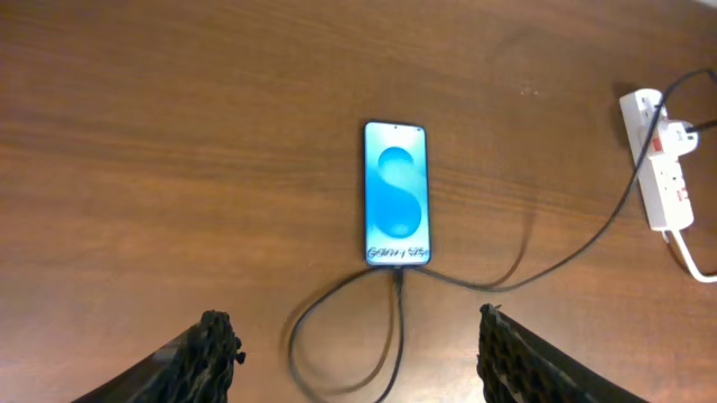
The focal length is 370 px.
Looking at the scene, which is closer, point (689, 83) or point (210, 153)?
point (210, 153)

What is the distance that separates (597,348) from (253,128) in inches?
19.84

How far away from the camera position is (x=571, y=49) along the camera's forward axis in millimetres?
530

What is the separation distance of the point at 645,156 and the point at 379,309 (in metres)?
0.448

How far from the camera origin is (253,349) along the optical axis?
343mm

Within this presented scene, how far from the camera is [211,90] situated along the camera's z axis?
36.6cm

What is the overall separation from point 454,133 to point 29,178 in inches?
16.80

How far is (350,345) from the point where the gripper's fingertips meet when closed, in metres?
0.298

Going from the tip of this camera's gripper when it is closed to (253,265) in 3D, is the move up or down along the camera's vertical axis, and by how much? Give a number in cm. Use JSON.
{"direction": "down", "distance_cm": 2.8}

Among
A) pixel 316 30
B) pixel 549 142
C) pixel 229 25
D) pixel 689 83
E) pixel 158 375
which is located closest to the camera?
pixel 158 375

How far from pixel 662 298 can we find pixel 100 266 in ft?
2.280

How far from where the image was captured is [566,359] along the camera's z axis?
2.68 inches

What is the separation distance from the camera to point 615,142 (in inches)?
20.85

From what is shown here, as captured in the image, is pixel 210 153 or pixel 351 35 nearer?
pixel 210 153

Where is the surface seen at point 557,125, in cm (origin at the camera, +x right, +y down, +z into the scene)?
(27.3, -10.5, 49.9)

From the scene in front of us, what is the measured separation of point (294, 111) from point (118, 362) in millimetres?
283

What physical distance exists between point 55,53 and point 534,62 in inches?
21.82

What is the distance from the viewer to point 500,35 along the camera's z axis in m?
0.492

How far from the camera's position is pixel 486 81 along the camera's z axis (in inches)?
18.63

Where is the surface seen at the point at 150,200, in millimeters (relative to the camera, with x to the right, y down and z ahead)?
(-193, -1, 334)

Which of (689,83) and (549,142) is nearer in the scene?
(549,142)

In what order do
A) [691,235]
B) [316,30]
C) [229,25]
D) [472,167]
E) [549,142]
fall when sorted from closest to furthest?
[229,25] < [316,30] < [472,167] < [549,142] < [691,235]

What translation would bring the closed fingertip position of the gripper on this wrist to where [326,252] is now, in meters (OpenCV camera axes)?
(-0.033, 0.018, 0.282)

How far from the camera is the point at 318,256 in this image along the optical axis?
0.374 m

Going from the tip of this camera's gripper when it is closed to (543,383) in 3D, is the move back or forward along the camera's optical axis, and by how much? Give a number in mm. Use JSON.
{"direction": "back", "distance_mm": 25}

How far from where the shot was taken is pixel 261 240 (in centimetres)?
35.9

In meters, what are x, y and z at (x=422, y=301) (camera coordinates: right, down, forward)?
(0.070, 0.110, 0.402)
